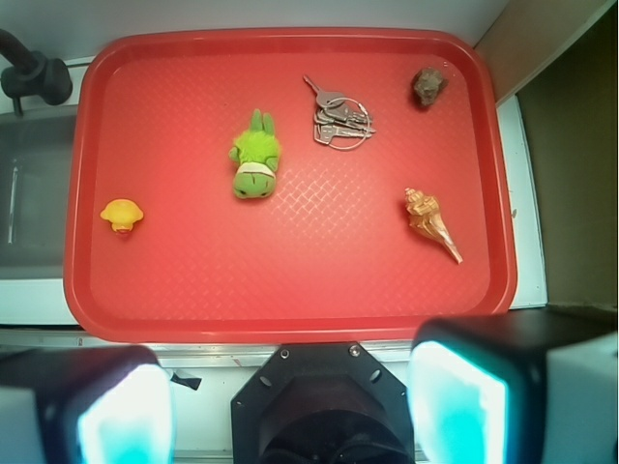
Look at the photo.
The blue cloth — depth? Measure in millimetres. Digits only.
no blue cloth visible
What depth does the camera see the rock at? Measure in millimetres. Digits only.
296
